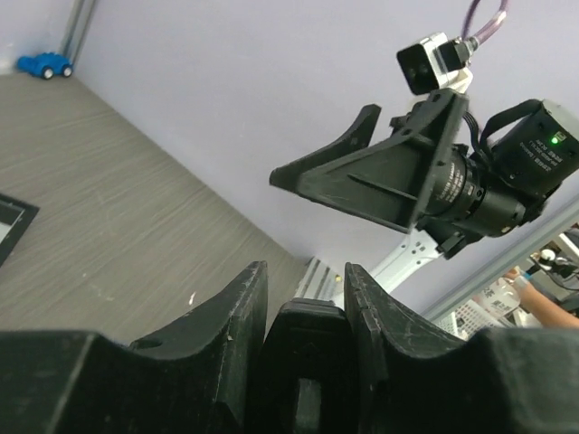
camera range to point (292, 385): 101 mm
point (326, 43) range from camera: 733 mm
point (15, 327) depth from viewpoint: 481 mm
